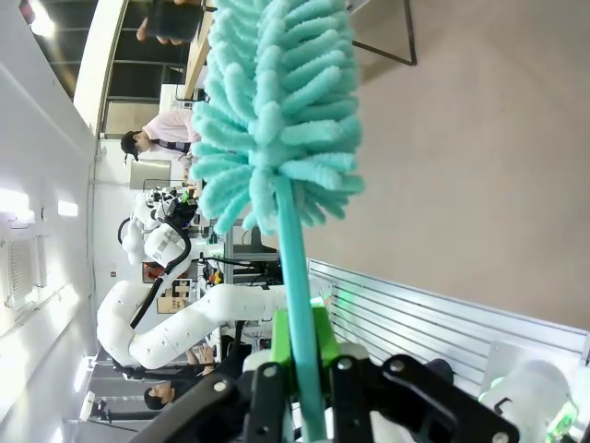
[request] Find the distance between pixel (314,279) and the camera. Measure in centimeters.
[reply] It's about 113.5 centimeters away.
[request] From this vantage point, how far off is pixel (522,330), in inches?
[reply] It's about 17.5 inches away.
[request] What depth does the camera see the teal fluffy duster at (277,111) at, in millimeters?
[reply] The teal fluffy duster at (277,111) sits about 117 millimeters away.
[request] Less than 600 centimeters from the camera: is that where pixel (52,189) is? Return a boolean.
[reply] True
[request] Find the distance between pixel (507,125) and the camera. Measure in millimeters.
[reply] It's roughly 356 millimeters from the lens.
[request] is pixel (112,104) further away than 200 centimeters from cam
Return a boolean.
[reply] True
